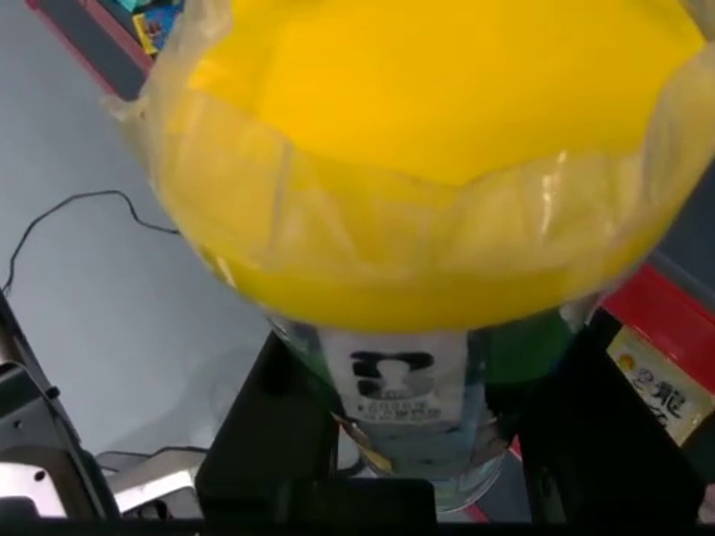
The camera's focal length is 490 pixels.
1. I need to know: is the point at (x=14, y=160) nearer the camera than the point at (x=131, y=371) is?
No
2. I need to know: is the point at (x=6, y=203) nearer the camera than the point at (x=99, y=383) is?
No
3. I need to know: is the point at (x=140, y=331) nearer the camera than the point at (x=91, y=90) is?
Yes
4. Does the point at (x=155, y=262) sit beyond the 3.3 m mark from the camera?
No
